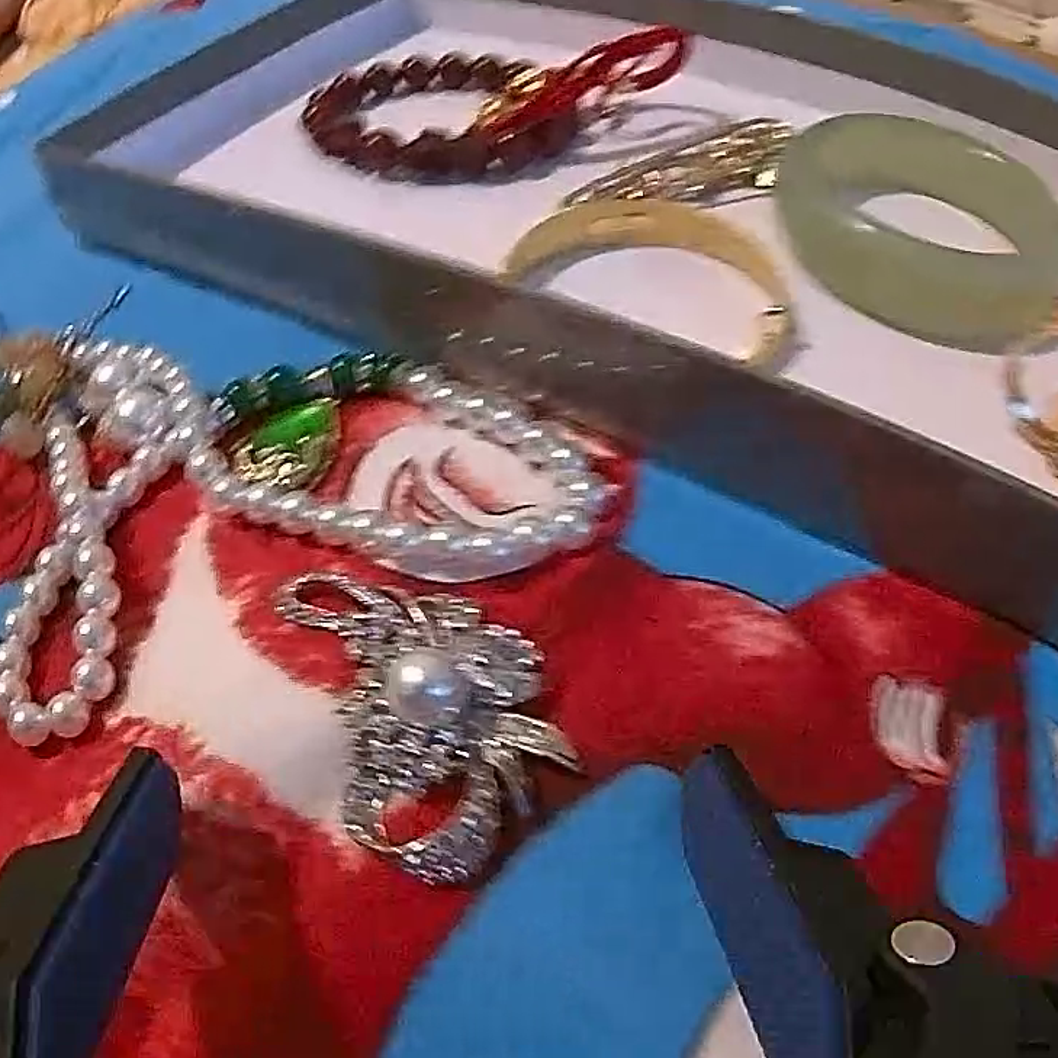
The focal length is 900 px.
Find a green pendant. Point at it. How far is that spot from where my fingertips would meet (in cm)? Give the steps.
Where the fingertips would meet: pixel (439, 788), depth ≈ 12.9 cm
Green pendant: pixel (292, 443), depth ≈ 17.2 cm
Forward = object depth − fingertip depth = 17.2 − 12.9 = 4.3 cm
Right of the fingertips ≈ -2.8 cm
Down from the fingertips ≈ -5.6 cm
Total distance = √(forward² + right² + down²) = √(4.3² + (-2.8)² + (-5.6)²) = 7.6 cm
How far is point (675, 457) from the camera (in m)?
0.157
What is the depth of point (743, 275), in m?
0.191
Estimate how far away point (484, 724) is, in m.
0.128
